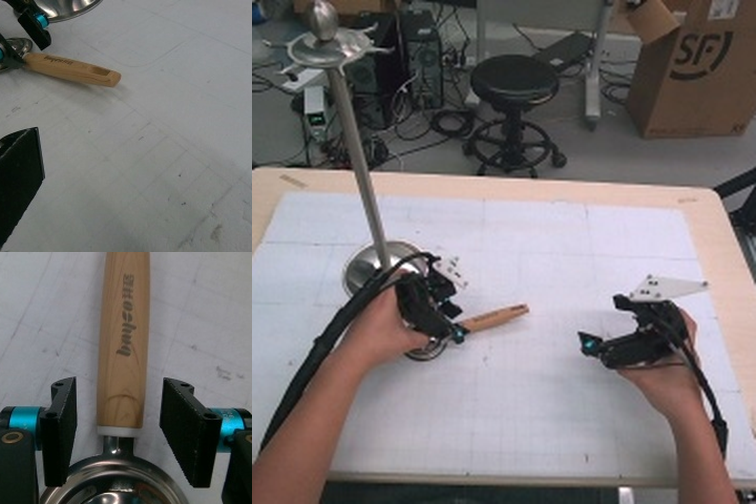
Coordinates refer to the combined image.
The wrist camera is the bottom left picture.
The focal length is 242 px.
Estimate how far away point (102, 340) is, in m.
0.112
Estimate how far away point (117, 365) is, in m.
0.106
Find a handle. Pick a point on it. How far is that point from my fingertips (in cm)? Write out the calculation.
Where the fingertips would meet: pixel (117, 401), depth ~ 11.4 cm
Handle: pixel (123, 358), depth ~ 10.6 cm
Forward = object depth - fingertip depth = 10.6 - 11.4 = -0.8 cm
Right of the fingertips ~ 0.2 cm
Down from the fingertips ~ -1.9 cm
Total distance = sqrt(forward**2 + right**2 + down**2) = sqrt((-0.8)**2 + 0.2**2 + (-1.9)**2) = 2.1 cm
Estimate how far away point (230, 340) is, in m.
0.134
